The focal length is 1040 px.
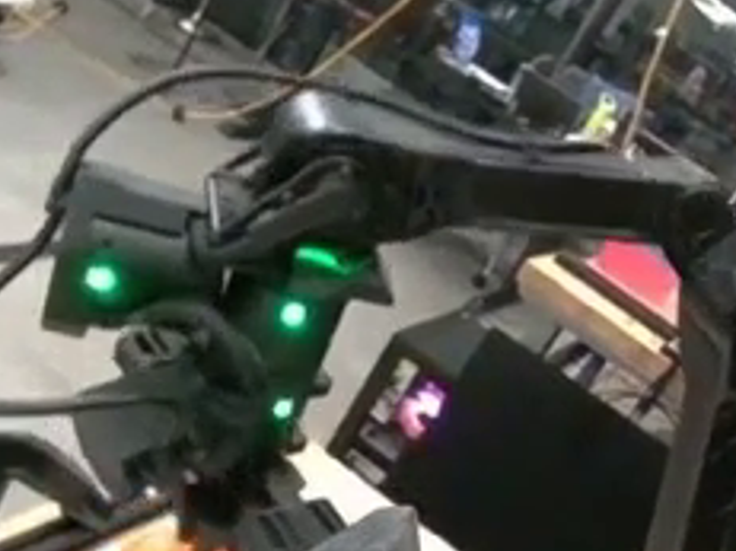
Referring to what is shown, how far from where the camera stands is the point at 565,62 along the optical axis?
4106 mm

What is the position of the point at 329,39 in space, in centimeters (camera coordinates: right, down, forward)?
(-13.1, -97.6, 454.9)

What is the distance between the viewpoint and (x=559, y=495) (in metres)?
1.953

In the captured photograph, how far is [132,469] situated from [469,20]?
4011mm

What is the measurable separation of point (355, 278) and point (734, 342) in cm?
21.1

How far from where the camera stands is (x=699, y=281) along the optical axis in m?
0.541

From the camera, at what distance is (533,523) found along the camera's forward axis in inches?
77.85

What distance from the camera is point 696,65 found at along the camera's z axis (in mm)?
4046

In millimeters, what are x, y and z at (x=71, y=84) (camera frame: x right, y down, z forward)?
(-1095, -715, 4318)

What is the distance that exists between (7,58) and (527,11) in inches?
77.10

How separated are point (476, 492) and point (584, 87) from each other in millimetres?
2445

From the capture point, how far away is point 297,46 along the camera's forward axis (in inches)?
180.92

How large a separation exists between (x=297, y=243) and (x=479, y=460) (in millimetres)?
1654

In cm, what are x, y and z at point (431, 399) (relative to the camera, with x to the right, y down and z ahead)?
(14.7, 27.6, 228.3)

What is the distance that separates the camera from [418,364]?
237.8 cm

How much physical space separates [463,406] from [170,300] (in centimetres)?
166.3

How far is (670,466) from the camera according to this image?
61.2 cm

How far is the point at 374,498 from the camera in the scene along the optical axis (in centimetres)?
92.5
